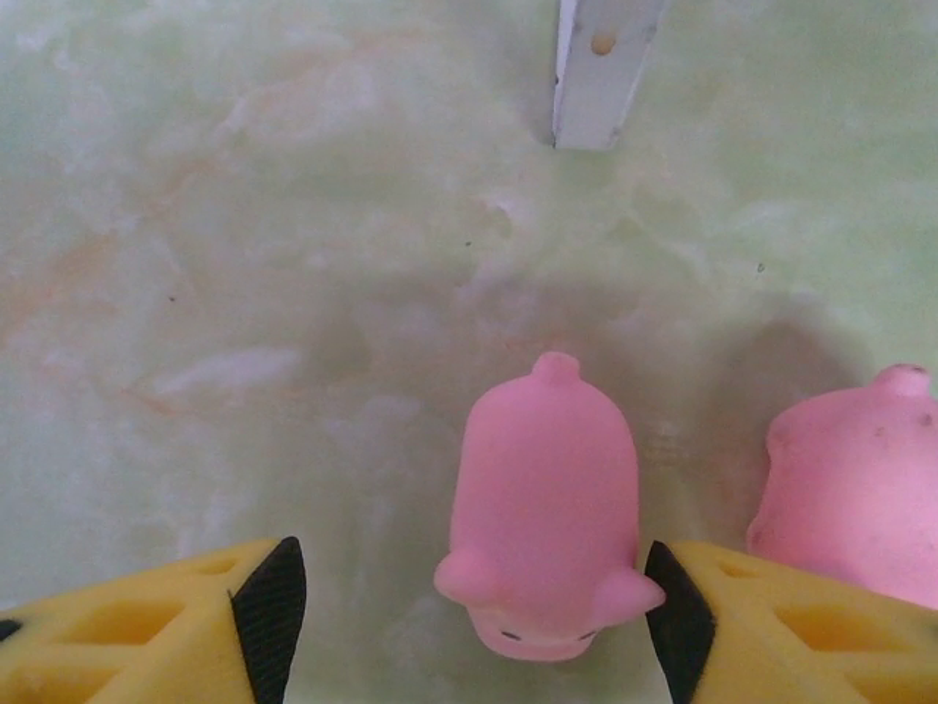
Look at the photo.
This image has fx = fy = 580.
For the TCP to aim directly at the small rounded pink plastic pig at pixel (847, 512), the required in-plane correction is 5 cm to the right and 1 cm up.
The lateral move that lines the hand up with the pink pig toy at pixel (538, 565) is 1 cm to the right.
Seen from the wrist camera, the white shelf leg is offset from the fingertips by 2 cm to the right.
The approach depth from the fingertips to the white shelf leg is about 2 cm.
